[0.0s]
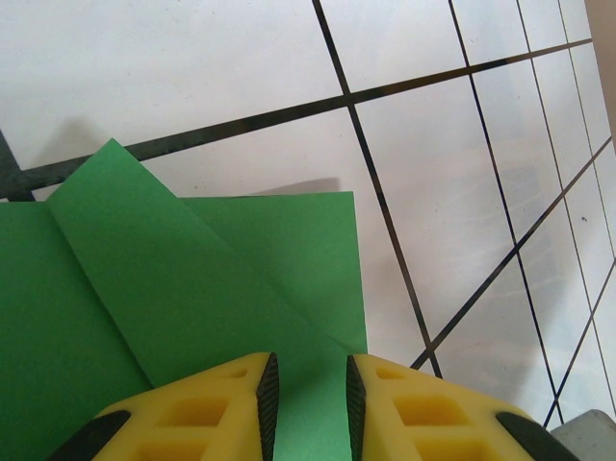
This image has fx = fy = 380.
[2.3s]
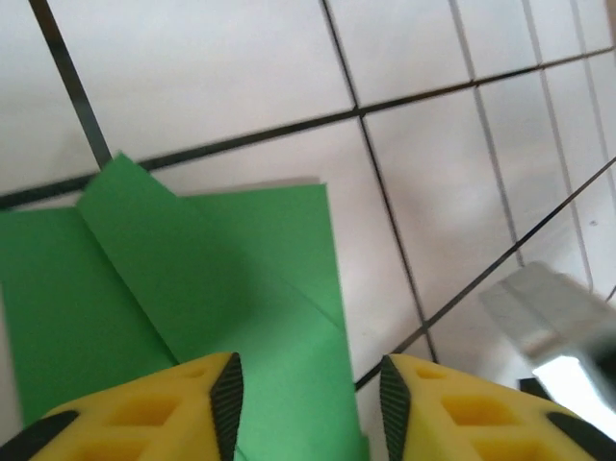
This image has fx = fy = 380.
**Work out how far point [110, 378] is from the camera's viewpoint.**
0.10 m

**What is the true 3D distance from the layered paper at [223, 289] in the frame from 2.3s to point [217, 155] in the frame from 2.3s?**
0.04 m

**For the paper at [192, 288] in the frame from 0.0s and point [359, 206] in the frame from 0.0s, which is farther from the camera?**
Point [359, 206] in the frame from 0.0s

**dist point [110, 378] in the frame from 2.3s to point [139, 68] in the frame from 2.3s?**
0.08 m

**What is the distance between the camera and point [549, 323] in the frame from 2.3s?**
0.10 m

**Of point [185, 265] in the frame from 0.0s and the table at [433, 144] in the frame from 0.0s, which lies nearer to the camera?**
Point [185, 265] in the frame from 0.0s

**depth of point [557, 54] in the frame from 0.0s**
0.30 m

